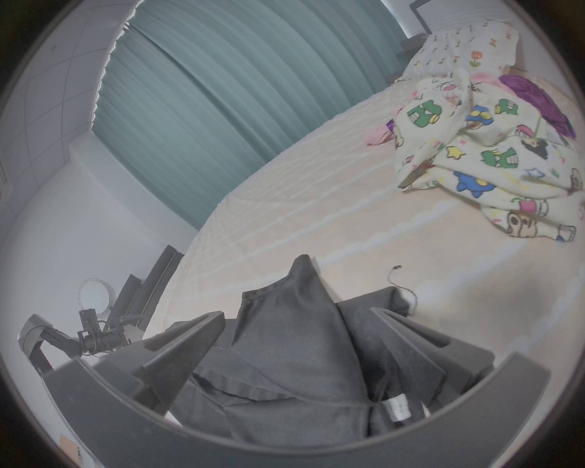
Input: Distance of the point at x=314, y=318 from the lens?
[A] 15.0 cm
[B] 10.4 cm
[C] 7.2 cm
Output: [A] 15.0 cm
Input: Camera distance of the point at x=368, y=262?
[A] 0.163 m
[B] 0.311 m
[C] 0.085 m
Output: [A] 0.163 m
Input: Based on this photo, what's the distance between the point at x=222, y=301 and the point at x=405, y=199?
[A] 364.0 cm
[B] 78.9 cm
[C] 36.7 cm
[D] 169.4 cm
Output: [C] 36.7 cm
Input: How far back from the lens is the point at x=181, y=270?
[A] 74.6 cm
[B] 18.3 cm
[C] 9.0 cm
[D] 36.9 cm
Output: [A] 74.6 cm
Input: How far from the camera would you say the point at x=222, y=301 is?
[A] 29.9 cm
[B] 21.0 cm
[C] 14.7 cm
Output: [A] 29.9 cm
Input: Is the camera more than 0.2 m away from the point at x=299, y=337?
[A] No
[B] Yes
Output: [A] No
